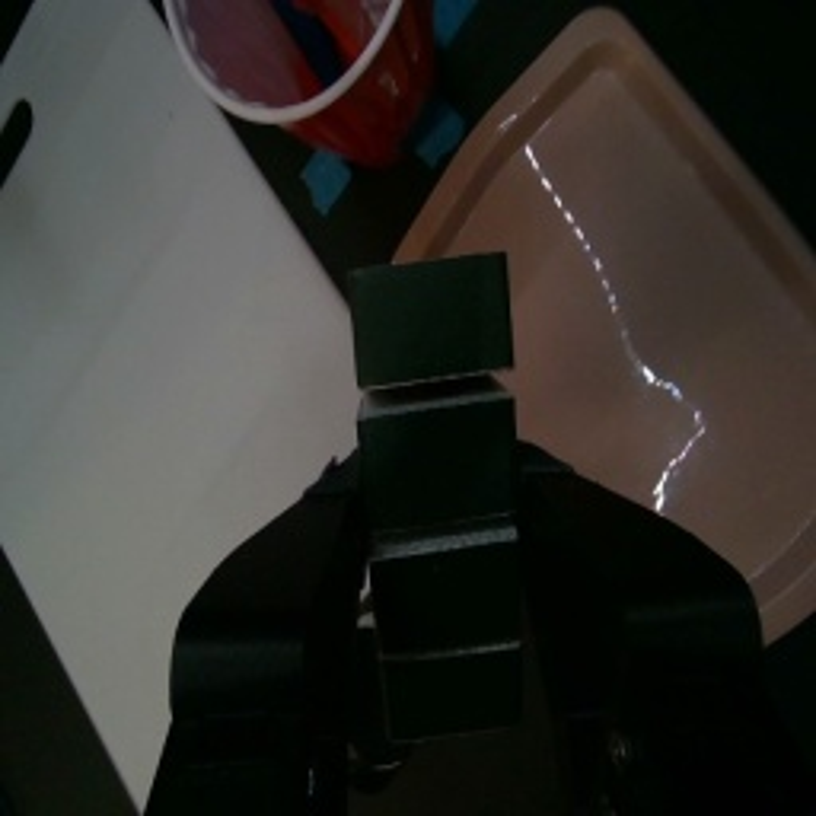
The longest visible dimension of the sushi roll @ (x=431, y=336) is 3.6 cm.
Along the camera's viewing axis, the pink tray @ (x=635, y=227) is 24.4 cm out.
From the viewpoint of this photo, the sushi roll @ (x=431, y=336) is 11.9 cm away.
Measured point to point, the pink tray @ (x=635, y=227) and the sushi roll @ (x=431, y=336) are 17.2 cm apart.
